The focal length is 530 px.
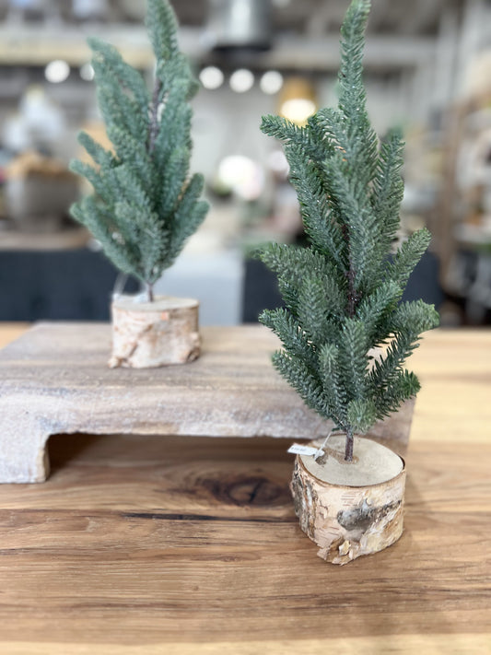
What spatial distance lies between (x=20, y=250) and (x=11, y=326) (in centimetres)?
32

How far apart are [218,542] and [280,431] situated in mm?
163

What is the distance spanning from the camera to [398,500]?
52 centimetres

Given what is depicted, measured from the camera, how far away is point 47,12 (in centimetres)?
562

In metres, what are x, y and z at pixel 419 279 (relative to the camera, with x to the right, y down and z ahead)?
(0.53, -0.15, 1.60)

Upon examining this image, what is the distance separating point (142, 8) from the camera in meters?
5.71

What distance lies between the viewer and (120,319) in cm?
70

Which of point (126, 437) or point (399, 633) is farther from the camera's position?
point (126, 437)

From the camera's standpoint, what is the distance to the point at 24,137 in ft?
9.30

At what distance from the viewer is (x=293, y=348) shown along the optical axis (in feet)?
1.79

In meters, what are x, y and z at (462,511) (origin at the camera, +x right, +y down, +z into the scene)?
(0.25, 0.21, 0.60)

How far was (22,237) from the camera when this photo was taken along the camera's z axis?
180 cm

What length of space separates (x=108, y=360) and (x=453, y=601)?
0.50 m

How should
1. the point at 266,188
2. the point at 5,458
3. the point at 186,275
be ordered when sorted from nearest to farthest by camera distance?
the point at 5,458 < the point at 186,275 < the point at 266,188

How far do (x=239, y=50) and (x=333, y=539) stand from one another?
3.54 meters

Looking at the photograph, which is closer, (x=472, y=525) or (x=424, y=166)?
(x=472, y=525)

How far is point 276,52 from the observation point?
6.36 meters

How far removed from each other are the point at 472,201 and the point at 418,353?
3.67 metres

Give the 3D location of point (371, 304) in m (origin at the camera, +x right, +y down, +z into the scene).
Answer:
(0.12, -0.02, 0.50)

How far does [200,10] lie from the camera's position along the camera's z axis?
19.5 ft

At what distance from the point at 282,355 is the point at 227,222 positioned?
2.92 m

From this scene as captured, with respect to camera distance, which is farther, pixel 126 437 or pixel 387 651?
pixel 126 437

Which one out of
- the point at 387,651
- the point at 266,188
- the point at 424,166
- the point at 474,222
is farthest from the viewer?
the point at 266,188
